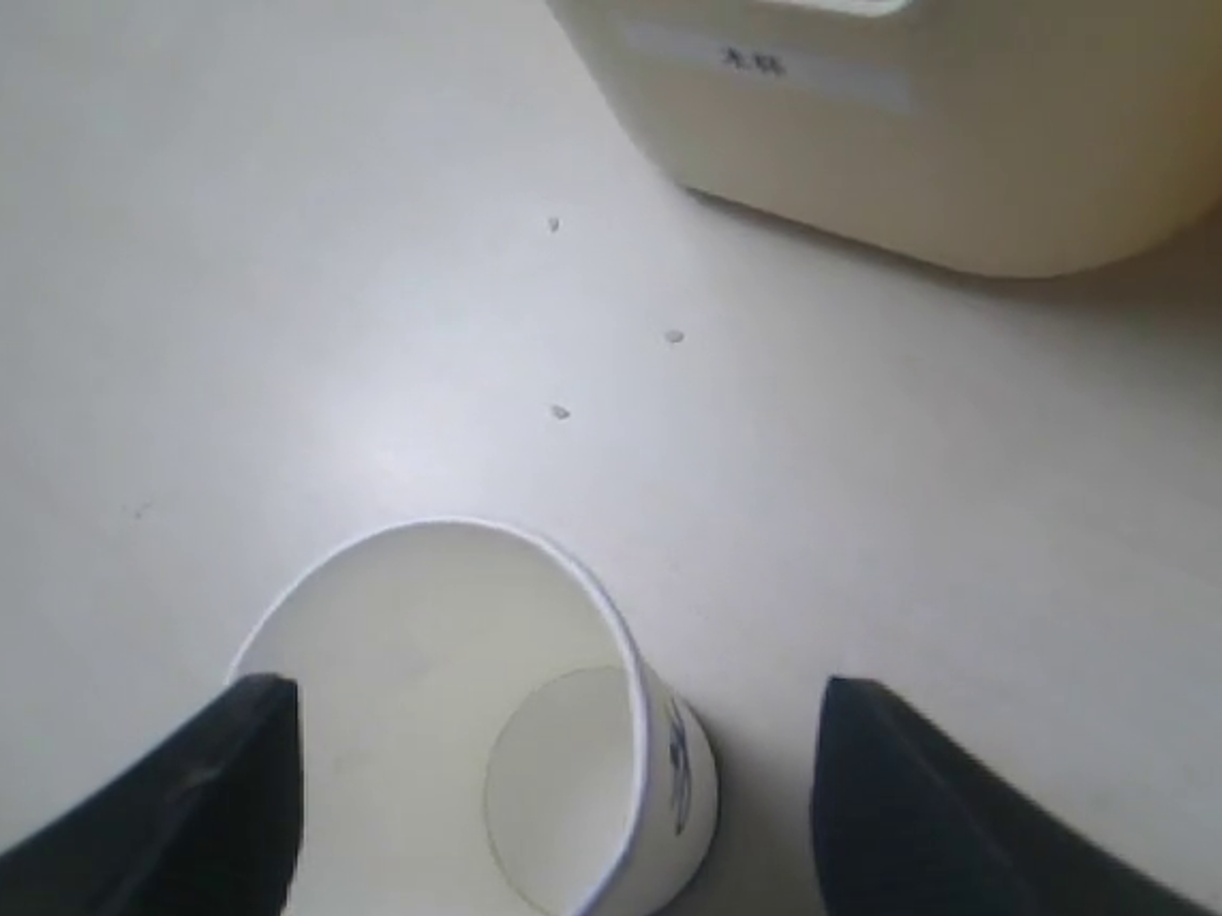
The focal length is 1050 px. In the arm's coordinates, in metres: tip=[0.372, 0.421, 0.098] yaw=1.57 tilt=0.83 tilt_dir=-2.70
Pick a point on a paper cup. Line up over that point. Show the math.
Paper cup: at (512, 786)
Spot straight below the gripper: (654, 773)
Gap right in the picture ≈ -0.062 m
Gap up in the picture ≈ 0.006 m
Picture right, in the arm's axes = (cos(yaw), sin(yaw)) = (cos(1.57), sin(1.57)) = (0.001, 1.000)
Picture up, in the arm's axes = (-sin(yaw), cos(yaw)) = (-1.000, 0.001)
Move = gap right × picture right + gap up × picture up = -0.062 × (0.001, 1.000) + 0.006 × (-1.000, 0.001) = (-0.006, -0.062) m
Goal = tip + move = (0.372, 0.421) + (-0.006, -0.062) = (0.366, 0.359) m
Distance to move = √((-0.006)² + (-0.062)²) = 0.062 m
Lined up before the move (within 0.02 m)? 0.062 ≥ 0.02, so no
